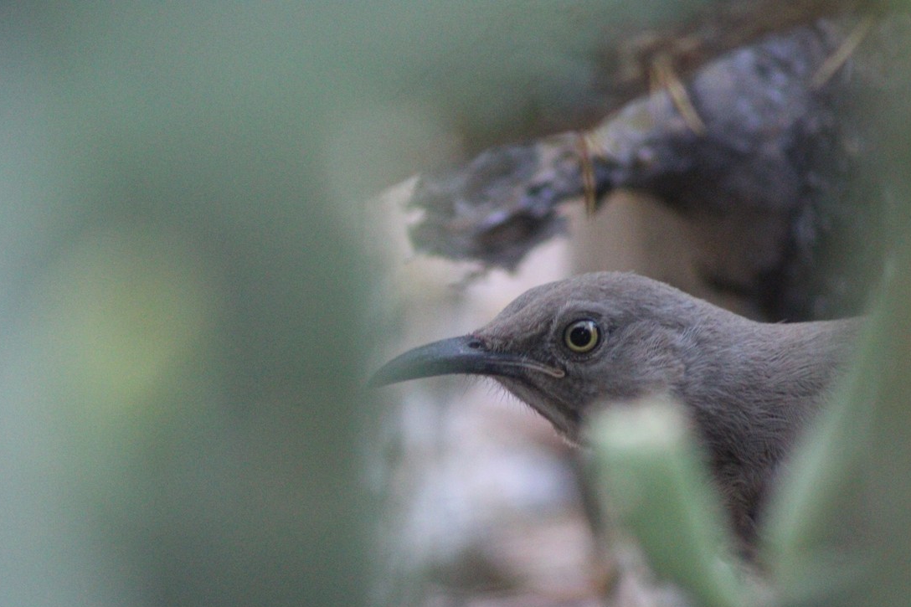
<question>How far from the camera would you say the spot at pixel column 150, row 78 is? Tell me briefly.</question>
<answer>It's about 15.9 centimeters away.</answer>
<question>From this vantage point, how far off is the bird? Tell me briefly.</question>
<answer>It's about 29.1 centimeters away.</answer>
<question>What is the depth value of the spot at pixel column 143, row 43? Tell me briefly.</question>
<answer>Depth: 16.0 centimeters.</answer>
